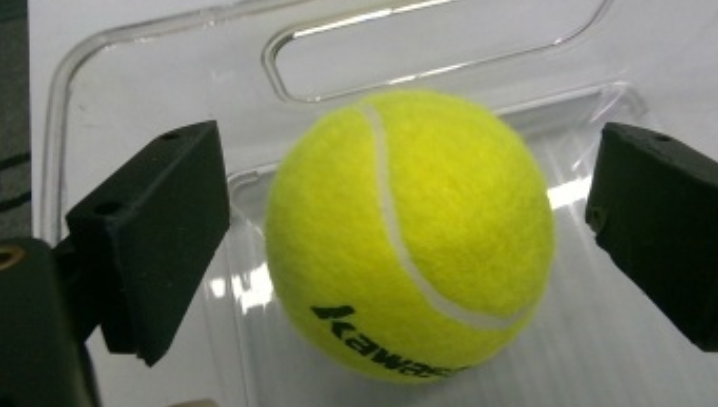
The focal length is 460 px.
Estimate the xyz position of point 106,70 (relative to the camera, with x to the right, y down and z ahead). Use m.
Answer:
(-0.051, -0.027, 0.093)

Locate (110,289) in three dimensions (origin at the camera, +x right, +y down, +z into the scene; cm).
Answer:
(-3.7, 1.3, 7.1)

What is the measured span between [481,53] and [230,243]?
0.356 feet

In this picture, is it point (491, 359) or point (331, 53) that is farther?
point (331, 53)

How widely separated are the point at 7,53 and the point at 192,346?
3.913 feet

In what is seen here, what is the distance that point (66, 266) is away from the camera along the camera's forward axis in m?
0.071

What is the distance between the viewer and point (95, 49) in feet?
0.285

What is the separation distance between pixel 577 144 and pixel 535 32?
1.81 inches

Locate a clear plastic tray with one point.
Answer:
(439, 30)

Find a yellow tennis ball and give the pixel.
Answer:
[411,237]

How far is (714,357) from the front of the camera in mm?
126

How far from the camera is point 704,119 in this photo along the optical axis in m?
0.147

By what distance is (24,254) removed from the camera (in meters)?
0.068

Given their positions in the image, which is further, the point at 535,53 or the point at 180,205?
the point at 535,53

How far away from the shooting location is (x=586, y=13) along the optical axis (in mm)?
163

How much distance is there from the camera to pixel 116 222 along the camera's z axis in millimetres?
67

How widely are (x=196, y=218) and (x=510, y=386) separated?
9.6 cm

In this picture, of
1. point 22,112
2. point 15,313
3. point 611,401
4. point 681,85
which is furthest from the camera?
point 22,112

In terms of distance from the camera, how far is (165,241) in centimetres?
7.9
